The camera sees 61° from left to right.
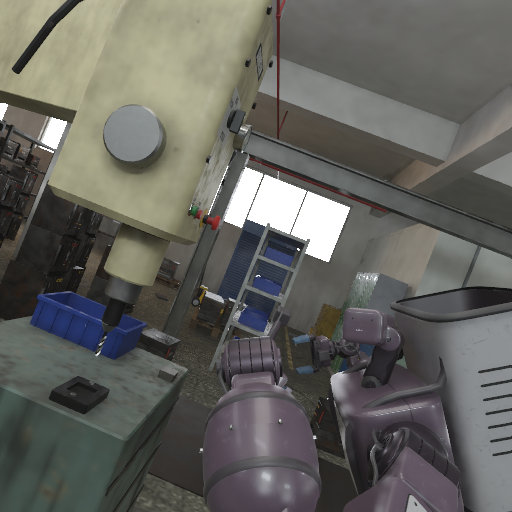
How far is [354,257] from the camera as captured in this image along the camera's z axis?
11.242 m

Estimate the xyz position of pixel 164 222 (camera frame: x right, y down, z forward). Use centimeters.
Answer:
(-18.6, -6.8, 87.9)

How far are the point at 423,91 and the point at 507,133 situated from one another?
5.160ft

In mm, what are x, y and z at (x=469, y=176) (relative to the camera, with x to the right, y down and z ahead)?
(3169, -1180, 6411)

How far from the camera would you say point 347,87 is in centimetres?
632.3

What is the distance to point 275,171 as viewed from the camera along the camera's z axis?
11.417m

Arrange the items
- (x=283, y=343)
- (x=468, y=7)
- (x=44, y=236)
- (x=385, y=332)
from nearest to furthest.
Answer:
(x=385, y=332)
(x=44, y=236)
(x=468, y=7)
(x=283, y=343)

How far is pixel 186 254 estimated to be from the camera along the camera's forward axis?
11469 millimetres

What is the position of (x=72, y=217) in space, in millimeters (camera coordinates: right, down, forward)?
(-1604, -337, 3776)

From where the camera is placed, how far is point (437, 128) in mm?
6238

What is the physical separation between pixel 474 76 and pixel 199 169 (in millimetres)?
5236

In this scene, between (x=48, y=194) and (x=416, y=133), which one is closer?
(x=48, y=194)

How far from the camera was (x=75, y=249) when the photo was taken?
13.339 feet

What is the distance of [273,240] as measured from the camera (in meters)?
11.163

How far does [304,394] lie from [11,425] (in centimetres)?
459.9

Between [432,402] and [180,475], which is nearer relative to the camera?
[432,402]

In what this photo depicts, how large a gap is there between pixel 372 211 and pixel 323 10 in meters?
6.534

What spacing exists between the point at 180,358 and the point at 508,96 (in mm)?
4619

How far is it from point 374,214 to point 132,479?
10485mm

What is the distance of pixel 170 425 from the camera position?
2.972 metres

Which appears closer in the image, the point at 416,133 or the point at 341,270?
the point at 416,133

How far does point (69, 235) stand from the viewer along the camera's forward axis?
3.987 m

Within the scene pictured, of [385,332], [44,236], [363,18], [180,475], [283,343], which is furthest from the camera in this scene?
[283,343]
